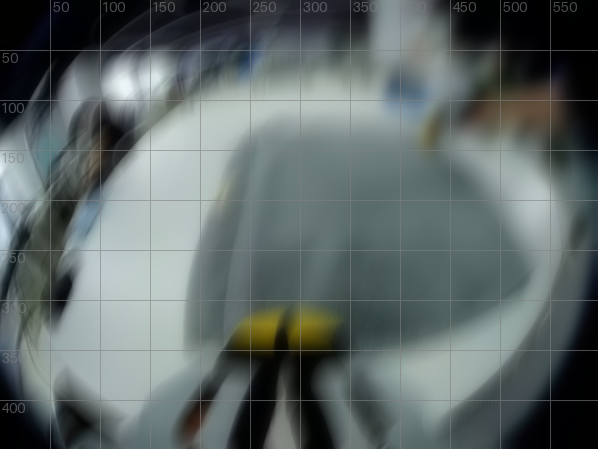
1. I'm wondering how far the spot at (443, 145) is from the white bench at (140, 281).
About 19.5 inches.
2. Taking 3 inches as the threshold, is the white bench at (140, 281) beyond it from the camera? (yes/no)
Yes.
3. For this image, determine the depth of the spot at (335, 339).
About 3.1 inches.
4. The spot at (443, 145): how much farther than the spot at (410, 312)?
About 6.2 inches.
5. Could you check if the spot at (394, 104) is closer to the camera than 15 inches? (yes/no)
No.
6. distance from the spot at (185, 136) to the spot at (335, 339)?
About 19.8 inches.
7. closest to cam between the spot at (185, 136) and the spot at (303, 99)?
The spot at (185, 136).
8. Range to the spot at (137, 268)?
About 6.2 inches.
